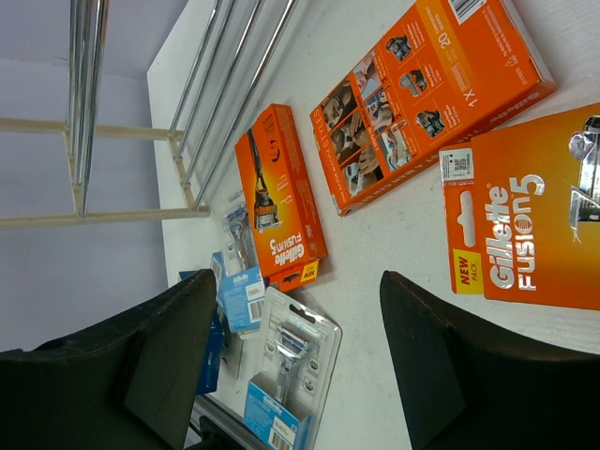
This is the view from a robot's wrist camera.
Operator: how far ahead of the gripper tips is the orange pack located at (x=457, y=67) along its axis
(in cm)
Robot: roughly 13.8 centimeters
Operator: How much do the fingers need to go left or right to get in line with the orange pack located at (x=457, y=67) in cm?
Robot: 10.2 centimeters to the right
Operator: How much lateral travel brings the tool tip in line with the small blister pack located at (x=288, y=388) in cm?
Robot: 0.8 centimeters to the left
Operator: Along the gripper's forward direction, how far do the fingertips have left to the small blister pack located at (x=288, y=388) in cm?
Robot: roughly 4.6 centimeters
